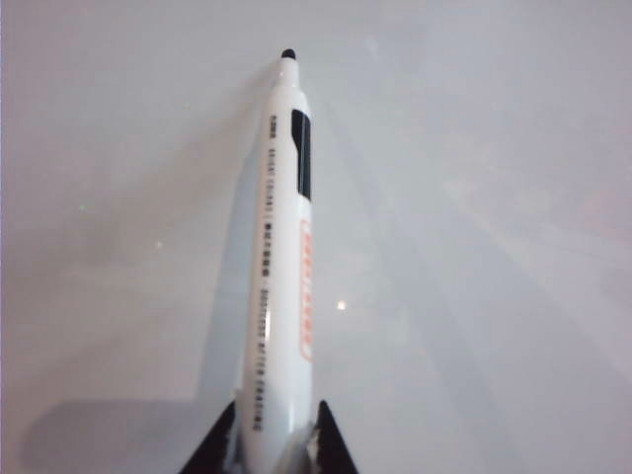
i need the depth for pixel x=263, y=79 152 mm
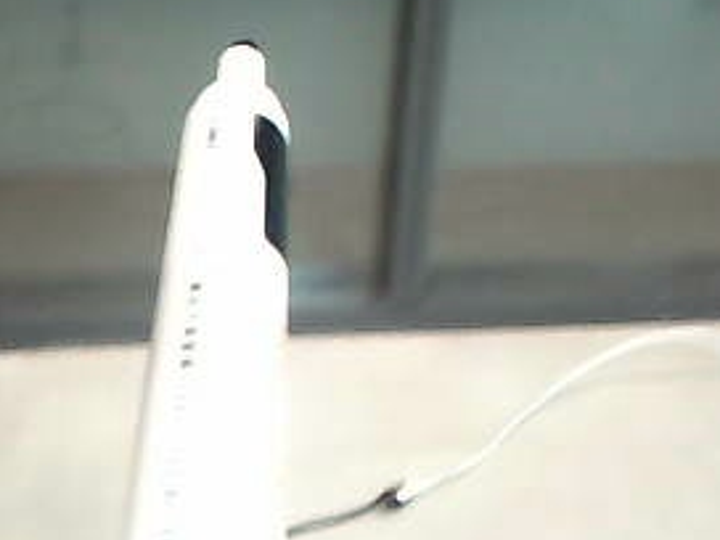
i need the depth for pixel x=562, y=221 1864 mm
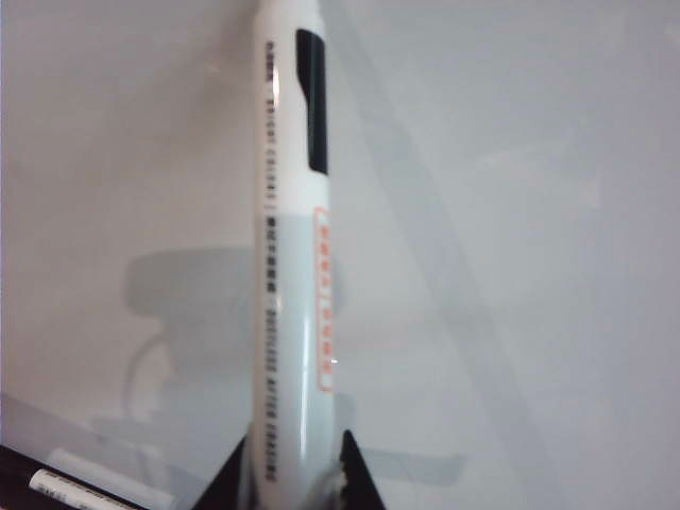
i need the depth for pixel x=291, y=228 94 mm
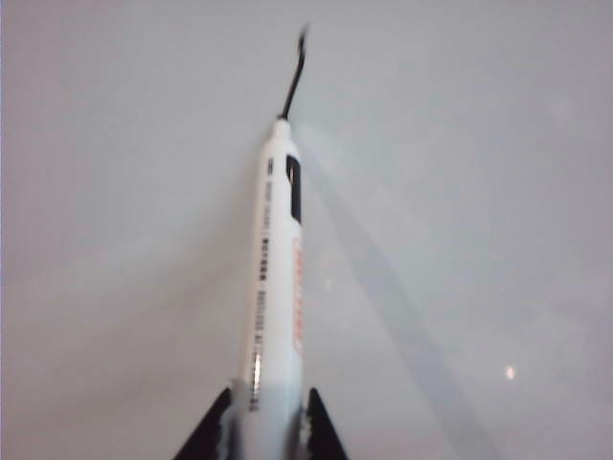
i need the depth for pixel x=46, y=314 257 mm
